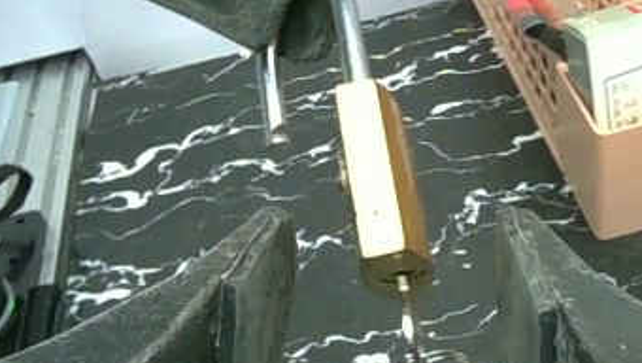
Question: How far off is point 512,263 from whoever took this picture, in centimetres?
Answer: 11.5 centimetres

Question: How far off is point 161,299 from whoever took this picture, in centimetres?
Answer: 10.4 centimetres

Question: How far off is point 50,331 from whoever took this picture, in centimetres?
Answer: 55.4 centimetres

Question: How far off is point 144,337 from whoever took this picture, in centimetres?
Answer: 9.0 centimetres

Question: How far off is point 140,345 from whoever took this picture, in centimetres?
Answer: 8.7 centimetres

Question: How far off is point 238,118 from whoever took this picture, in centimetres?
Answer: 66.8 centimetres

